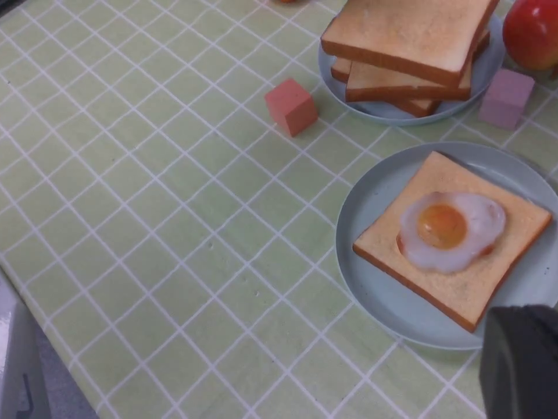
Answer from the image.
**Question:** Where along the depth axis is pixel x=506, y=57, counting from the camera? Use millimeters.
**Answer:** 519 mm, roughly.

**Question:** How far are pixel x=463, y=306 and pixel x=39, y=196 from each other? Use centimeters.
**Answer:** About 43.3 cm.

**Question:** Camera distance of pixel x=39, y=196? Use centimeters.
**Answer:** About 56.5 cm.

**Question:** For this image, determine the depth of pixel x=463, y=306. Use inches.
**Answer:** It's 15.4 in away.

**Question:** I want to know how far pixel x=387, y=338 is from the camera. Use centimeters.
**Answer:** It's roughly 41.3 cm from the lens.

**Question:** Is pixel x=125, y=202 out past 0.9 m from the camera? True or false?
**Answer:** false

